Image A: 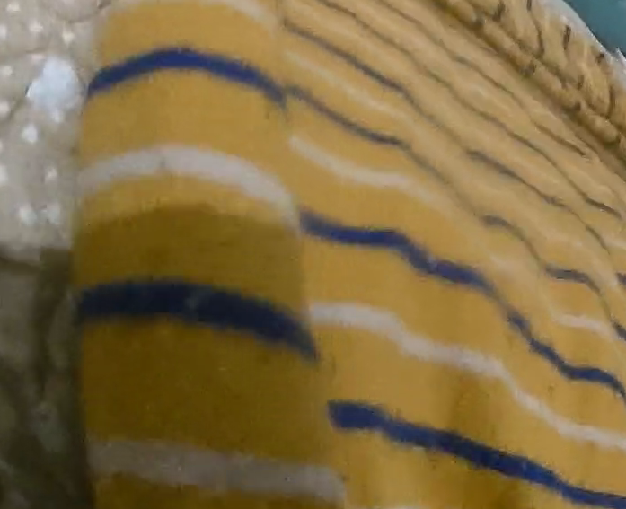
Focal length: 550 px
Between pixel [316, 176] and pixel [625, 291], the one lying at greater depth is pixel [625, 291].
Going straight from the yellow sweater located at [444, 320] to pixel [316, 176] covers four centimetres.
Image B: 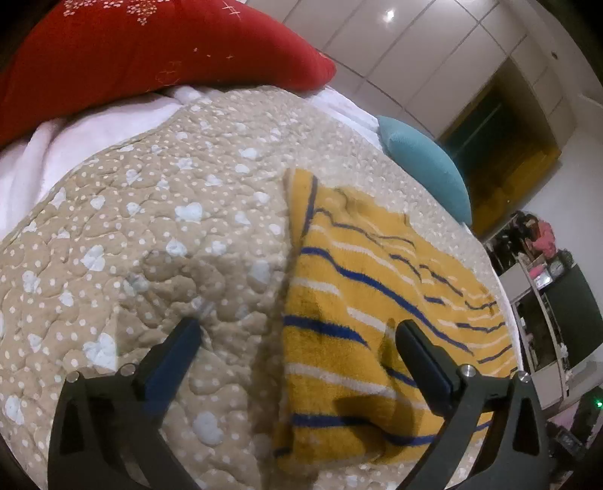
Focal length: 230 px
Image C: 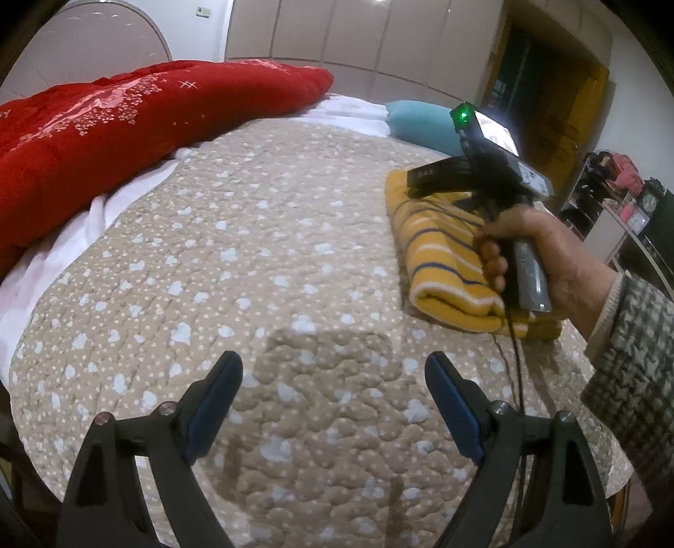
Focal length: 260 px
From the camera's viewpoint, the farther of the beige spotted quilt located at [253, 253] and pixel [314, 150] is pixel [314, 150].
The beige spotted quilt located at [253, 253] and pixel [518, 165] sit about twenty-six centimetres from each other.
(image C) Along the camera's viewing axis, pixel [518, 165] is sixteen centimetres out.
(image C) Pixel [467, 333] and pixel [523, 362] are seven centimetres apart.
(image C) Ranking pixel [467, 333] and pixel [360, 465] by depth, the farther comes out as pixel [467, 333].
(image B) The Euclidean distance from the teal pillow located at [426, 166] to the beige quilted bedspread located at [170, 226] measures seventy-two centimetres.
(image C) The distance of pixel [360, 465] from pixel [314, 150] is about forty-nine centimetres.
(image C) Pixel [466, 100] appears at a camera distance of one hundred fifty-one centimetres.
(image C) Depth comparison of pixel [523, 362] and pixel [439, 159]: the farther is pixel [439, 159].
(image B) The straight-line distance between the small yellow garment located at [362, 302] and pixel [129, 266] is twelve centimetres.
